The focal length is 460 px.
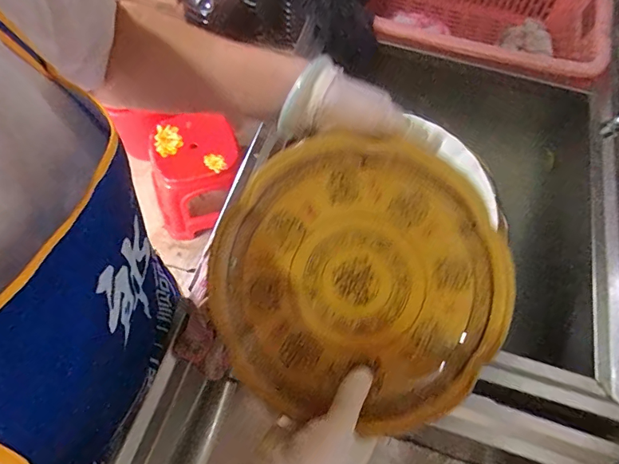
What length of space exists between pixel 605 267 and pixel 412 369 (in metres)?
0.396

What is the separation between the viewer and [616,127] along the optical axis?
1.743 ft

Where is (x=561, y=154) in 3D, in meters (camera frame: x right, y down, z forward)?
(0.419, -0.129, 0.756)

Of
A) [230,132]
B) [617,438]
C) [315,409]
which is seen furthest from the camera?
[230,132]

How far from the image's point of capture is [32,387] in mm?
289

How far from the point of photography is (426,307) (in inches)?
15.80

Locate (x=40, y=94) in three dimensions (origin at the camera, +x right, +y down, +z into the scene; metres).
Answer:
(-0.141, -0.072, 0.239)

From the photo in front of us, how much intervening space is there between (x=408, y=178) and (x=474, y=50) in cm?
44.1

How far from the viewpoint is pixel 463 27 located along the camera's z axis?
0.965 m

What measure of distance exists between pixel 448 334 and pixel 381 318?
0.059 m

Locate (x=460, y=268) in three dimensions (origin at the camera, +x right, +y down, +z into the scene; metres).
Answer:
(0.130, 0.031, 0.393)

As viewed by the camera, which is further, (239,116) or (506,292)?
(239,116)

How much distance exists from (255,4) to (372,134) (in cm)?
125.1

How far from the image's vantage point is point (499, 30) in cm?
93.3

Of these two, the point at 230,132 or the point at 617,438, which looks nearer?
the point at 617,438

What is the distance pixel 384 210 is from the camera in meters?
0.403

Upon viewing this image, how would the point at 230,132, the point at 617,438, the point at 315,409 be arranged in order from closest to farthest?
the point at 315,409 → the point at 617,438 → the point at 230,132

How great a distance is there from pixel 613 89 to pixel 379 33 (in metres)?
0.365

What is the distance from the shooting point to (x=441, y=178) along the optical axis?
383 millimetres

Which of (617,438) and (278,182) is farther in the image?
(617,438)

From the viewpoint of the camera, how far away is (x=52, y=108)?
24.5 centimetres

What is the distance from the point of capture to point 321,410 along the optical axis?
375 mm

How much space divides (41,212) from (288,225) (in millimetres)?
204
